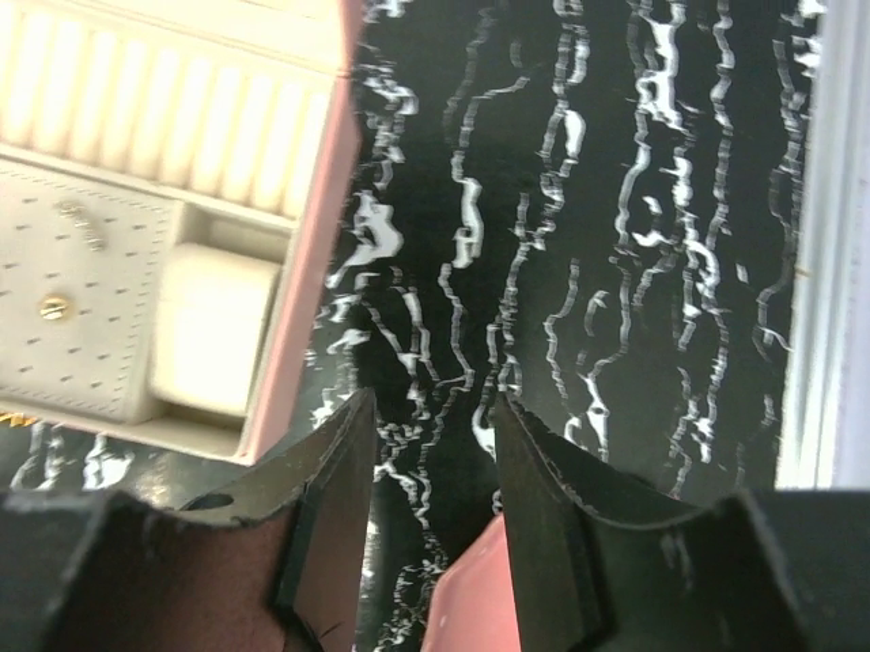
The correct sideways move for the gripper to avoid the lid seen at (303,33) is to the right.
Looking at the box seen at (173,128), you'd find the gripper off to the right in this shot.
